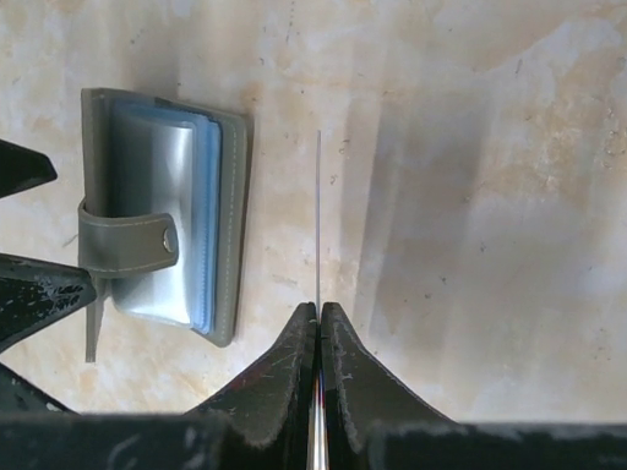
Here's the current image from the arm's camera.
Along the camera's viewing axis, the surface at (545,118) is 6.0 inches out.
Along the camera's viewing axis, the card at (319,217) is 8.1 inches out.
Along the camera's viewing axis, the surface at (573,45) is 5.7 inches out.
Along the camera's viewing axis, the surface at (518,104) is 6.2 inches out.
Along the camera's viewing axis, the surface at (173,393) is 11.0 inches out.
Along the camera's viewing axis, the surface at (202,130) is 8.3 inches out.
